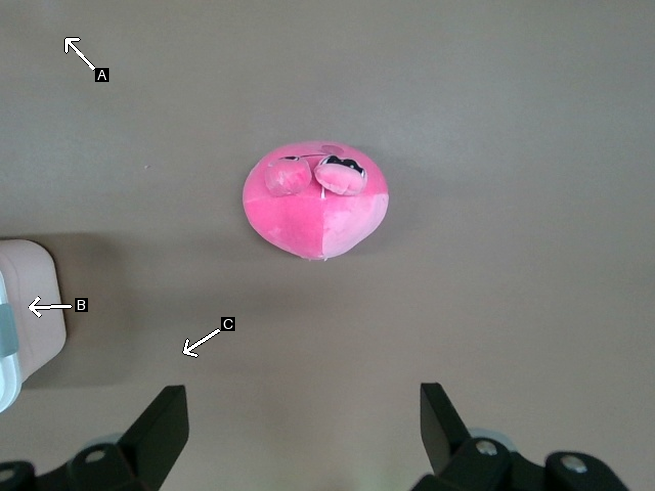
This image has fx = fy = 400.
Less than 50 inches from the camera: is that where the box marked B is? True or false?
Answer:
True
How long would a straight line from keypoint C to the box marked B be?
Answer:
8.7 inches
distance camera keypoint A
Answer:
22.1 inches
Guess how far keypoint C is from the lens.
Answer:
25.2 inches
